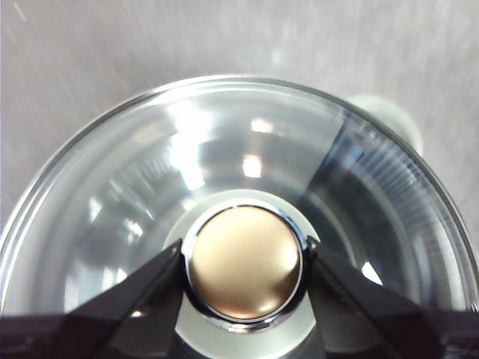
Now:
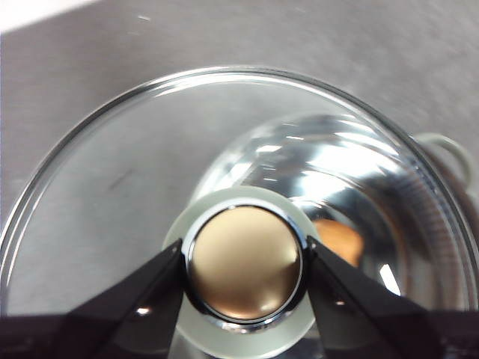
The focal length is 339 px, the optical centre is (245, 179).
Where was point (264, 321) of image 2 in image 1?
moved
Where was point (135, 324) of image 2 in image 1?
on the gripper
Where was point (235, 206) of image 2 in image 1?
moved
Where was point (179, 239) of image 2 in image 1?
on the gripper
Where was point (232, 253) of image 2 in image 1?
moved
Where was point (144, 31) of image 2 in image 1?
[27, 30]
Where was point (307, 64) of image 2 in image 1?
[224, 35]
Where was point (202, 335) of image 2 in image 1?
moved
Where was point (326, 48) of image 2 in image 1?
[245, 12]
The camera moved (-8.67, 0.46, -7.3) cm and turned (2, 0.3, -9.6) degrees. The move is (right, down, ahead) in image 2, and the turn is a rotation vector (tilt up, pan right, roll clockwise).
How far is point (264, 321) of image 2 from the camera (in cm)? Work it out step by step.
Same point in image 1: it moved, so can't triangulate
Depth by eye ≈ 10.6 cm
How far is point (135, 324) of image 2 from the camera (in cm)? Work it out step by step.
Same point in image 1: it moves with the camera, so can't triangulate
Depth by eye ≈ 8.1 cm
